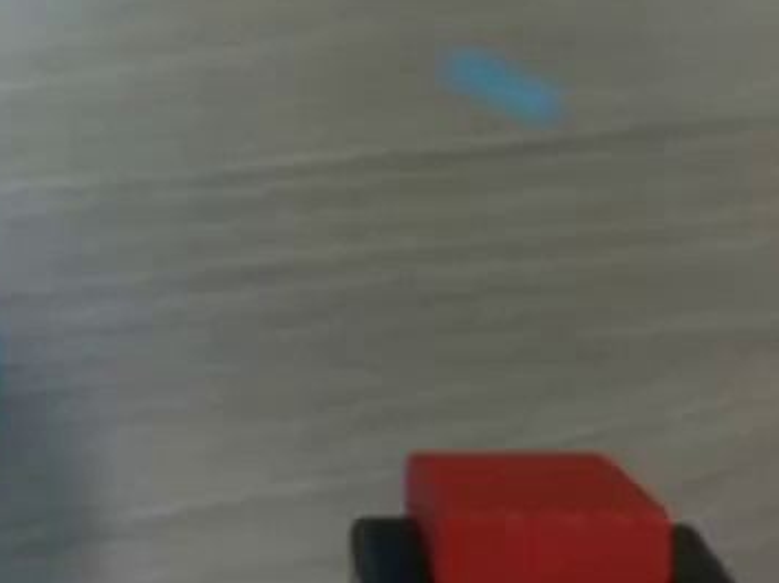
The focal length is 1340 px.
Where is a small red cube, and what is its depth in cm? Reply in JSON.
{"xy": [550, 548], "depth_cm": 14.3}
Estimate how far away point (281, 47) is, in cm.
27.6
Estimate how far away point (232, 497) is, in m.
0.292
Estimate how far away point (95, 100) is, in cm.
27.9
